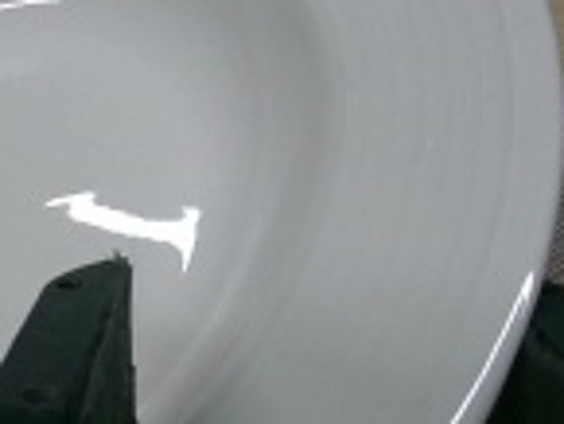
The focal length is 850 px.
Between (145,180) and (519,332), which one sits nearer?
(519,332)

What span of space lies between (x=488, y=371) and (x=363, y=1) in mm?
55

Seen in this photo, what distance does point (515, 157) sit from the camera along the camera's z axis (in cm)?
9.0

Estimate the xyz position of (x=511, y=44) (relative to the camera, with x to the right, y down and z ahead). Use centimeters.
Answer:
(2.6, -1.9, 9.8)

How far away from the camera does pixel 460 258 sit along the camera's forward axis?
0.086m

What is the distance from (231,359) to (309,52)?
0.045 meters

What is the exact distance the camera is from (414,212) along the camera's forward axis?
9.0 centimetres

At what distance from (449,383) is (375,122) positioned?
1.32 inches

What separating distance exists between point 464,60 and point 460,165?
0.015 m

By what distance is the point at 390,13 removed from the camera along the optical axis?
10.8cm

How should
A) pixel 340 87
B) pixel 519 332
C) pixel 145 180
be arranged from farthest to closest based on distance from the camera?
pixel 145 180, pixel 340 87, pixel 519 332

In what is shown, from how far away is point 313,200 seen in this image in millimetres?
98

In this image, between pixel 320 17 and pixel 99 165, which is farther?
pixel 99 165

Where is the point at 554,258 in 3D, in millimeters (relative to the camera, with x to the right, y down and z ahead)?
(81, 14, 258)

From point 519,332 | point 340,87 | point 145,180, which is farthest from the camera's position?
point 145,180

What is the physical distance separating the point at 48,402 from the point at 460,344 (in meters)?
0.039

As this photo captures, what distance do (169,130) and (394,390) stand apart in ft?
0.258

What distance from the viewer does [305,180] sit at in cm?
10.4

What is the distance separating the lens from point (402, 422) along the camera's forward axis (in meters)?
0.078

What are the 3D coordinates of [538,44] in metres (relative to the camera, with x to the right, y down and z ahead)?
(0.028, -0.018, 0.097)

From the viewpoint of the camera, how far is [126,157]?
0.147 meters

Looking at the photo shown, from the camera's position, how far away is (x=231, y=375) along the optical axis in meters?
0.088
